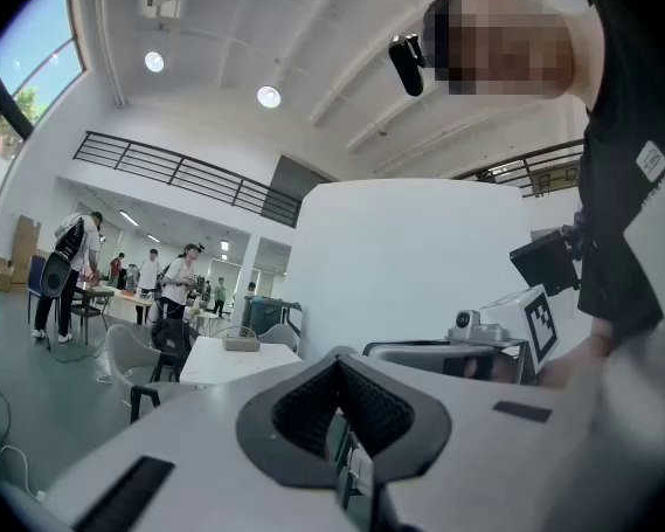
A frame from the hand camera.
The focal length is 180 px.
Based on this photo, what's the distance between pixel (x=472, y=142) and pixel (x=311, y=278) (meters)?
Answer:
About 5.468 meters.
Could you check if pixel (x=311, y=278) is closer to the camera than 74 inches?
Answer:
No
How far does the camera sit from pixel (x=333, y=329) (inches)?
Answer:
Pixel (x=333, y=329) sits about 79.3 inches away.
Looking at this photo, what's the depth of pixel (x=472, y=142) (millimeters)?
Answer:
Maybe 3427 millimeters.
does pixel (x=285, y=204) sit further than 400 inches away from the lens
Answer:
No
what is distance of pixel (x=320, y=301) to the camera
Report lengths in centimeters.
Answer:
Looks like 240.2 centimeters.
